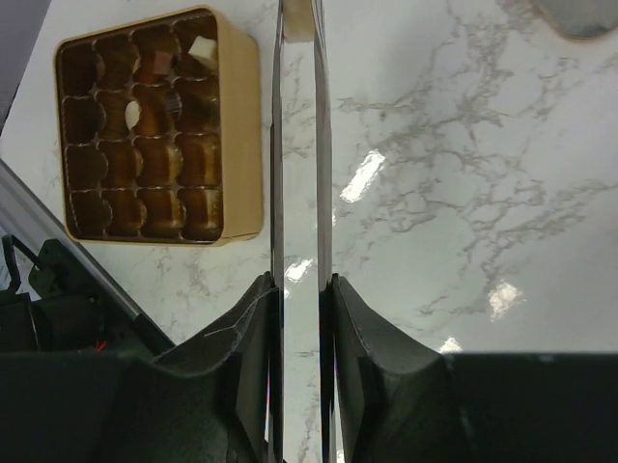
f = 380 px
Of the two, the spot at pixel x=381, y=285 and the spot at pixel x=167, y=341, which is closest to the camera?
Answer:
The spot at pixel x=381, y=285.
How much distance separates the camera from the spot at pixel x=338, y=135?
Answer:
30.5 centimeters.
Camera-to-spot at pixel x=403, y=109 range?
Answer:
28.4 centimeters.
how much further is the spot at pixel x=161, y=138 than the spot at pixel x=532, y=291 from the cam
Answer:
7.3 centimeters.
